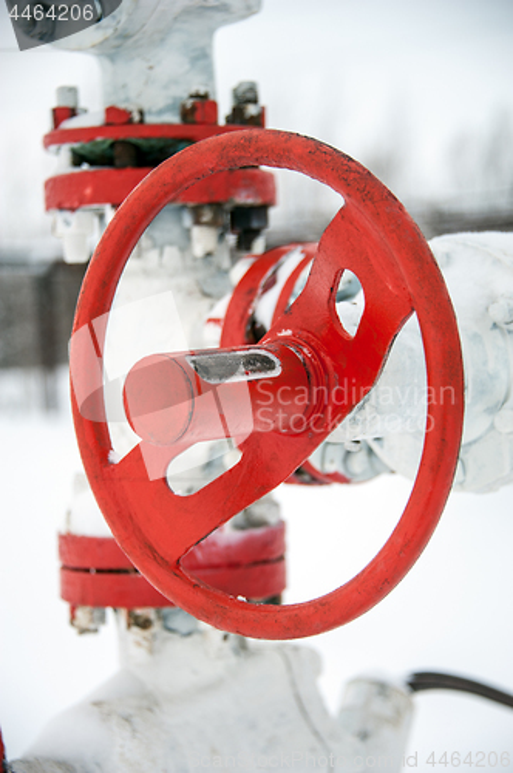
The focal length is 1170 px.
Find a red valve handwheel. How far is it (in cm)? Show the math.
Position in the image: (322, 357)
Edge pixels: (224, 626), (331, 149)
Size in the image = sqrt((331 - 224)^2 + (626 - 149)^2) = 489 px
True size: about 34.9 cm
Depth = focal length * true size / size in the image = 1170 * 34.9 / 489 = 83.5 cm
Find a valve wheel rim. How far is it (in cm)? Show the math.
Position in the image: (438, 376)
Edge pixels: (266, 130), (298, 636)
Size in the image = sqrt((298 - 266)^2 + (636 - 130)^2) = 507 px
True size: about 34.1 cm
Depth = focal length * true size / size in the image = 1170 * 34.1 / 507 = 78.7 cm
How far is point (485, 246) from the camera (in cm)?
104.0
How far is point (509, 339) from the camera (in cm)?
99.1
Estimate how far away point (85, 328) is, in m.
0.891
